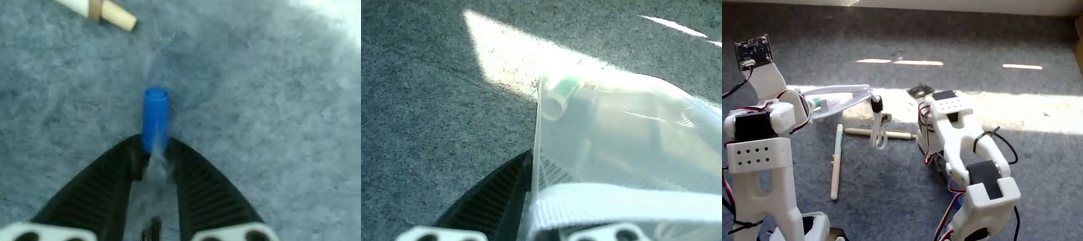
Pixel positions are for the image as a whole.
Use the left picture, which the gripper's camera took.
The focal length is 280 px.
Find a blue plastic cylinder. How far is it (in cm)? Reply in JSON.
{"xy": [156, 111], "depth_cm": 10.8}
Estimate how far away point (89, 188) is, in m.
0.093
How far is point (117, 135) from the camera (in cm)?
13.0
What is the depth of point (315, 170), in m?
0.134
